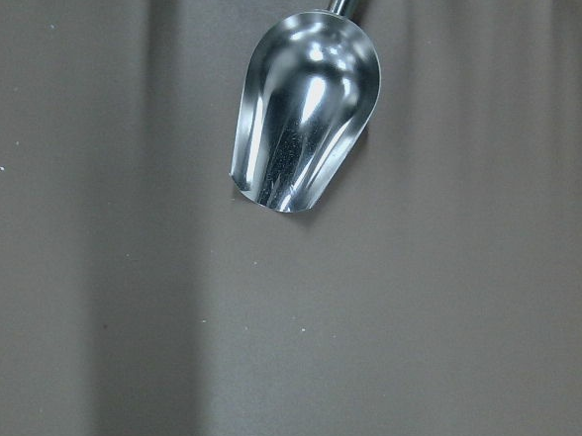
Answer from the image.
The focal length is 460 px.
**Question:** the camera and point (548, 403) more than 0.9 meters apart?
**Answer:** No.

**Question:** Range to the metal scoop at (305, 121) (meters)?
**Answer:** 0.349

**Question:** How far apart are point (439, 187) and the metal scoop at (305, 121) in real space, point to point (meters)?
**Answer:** 0.128

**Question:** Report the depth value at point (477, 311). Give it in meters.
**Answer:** 0.387

